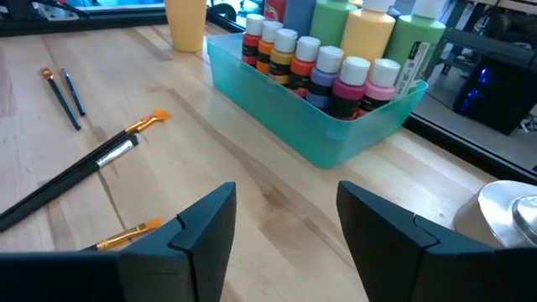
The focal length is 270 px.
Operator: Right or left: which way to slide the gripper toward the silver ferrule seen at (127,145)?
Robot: left
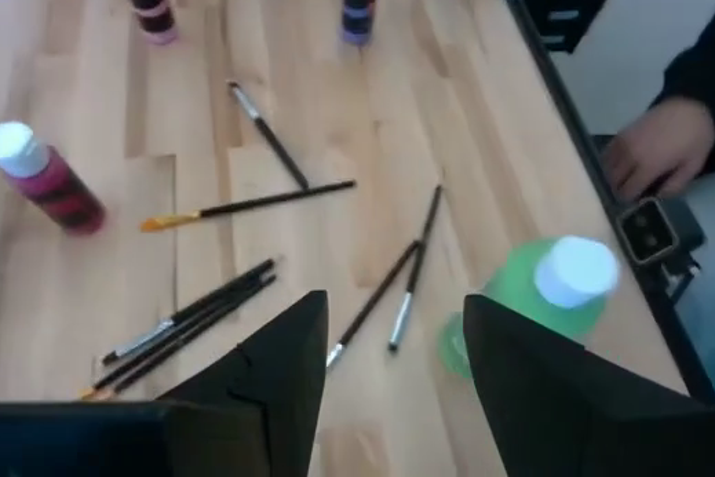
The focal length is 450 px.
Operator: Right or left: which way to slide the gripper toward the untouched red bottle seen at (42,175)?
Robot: left
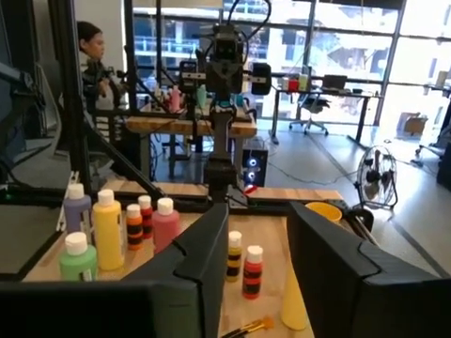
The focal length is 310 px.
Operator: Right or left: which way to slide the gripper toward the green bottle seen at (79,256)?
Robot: left
